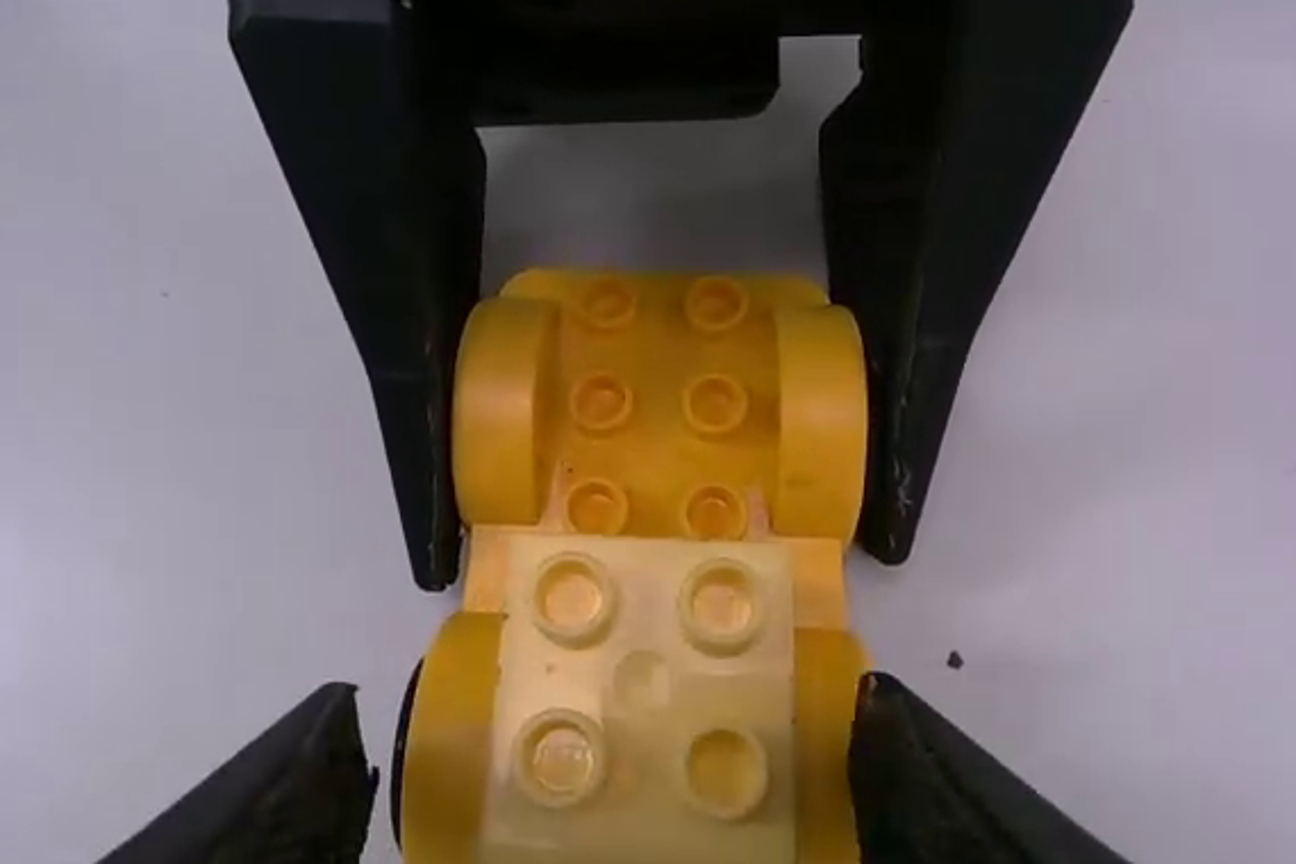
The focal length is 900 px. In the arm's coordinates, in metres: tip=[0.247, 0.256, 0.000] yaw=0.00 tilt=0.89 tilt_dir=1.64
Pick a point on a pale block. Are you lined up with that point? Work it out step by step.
Pale block: at (644, 721)
Where the gripper would land, going straight down: (614, 735)
Gap right in the image ≈ 0.003 m
Gap up in the image ≈ 0.002 m
Image right, in the arm's axes = (cos(yaw), sin(yaw)) = (cos(0.00), sin(0.00)) = (1.000, 0.000)
Image up, in the arm's axes = (-sin(yaw), cos(yaw)) = (0.000, 1.000)
Move = gap right × image right + gap up × image up = 0.003 × (1.000, 0.000) + 0.002 × (0.000, 1.000) = (0.003, 0.002) m
Target = tip + move = (0.247, 0.256) + (0.003, 0.002) = (0.250, 0.258) m
Distance to move = √(0.003² + 0.002²) = 0.004 m
Lined up (within 0.02 m)? 0.004 < 0.02, so yes
